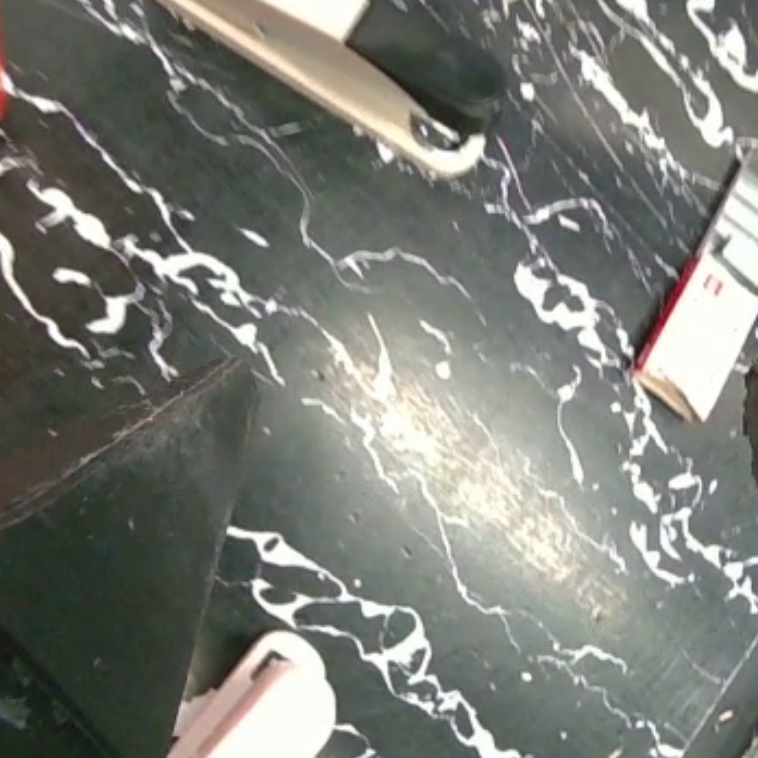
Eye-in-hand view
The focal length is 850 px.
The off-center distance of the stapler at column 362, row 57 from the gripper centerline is 5.3 centimeters to the left.
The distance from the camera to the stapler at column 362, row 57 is 32.2 centimeters.
